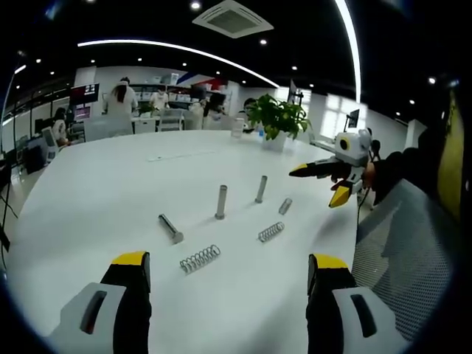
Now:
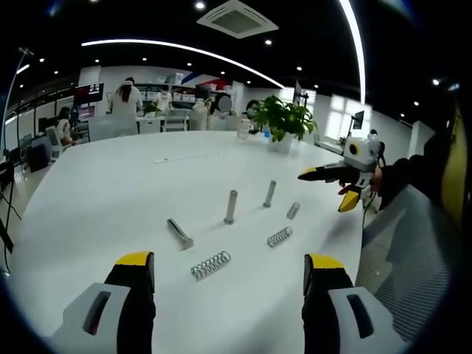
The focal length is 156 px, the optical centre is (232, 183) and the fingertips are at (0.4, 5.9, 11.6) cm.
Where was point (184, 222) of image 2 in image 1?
[176, 217]
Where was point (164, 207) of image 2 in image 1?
[156, 204]
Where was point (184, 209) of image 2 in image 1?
[177, 206]
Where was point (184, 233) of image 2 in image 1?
[175, 228]
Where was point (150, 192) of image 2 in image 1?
[143, 190]
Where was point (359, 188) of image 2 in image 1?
[350, 183]
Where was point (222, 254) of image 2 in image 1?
[211, 247]
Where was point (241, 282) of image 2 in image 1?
[231, 276]
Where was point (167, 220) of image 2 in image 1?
[158, 216]
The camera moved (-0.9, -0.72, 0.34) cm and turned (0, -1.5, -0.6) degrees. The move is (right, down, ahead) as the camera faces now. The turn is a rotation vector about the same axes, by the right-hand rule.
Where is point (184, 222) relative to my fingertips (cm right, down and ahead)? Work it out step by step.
In image 1: (176, 217)
Lens distortion: small
Corrected for the turn = (176, 217) rotated by (0, 1.5, 0.6) degrees = (180, 216)
Disparity in y = 216 - 222 = -6 px, too small to triangulate
Depth ≈ 24.3 cm
Right of the camera ≈ -7.8 cm
Down from the camera ≈ 6.4 cm
Offset = (right, down, depth) - fingertips = (-7.8, 6.4, 24.3) - (0.4, 5.9, 11.6) = (-8.2, 0.5, 12.7) cm
Would closing now pinch that exact spot? no
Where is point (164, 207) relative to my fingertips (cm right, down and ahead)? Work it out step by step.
In image 1: (156, 204)
Lens distortion: small
Corrected for the turn = (156, 204) rotated by (0, 1.5, 0.6) degrees = (161, 203)
Disparity in y = 203 - 207 = -4 px, too small to triangulate
Depth ≈ 26.6 cm
Right of the camera ≈ -12.6 cm
Down from the camera ≈ 4.5 cm
Offset = (right, down, depth) - fingertips = (-12.6, 4.5, 26.6) - (0.4, 5.9, 11.6) = (-13.0, -1.4, 15.0) cm
Would closing now pinch that exact spot? no
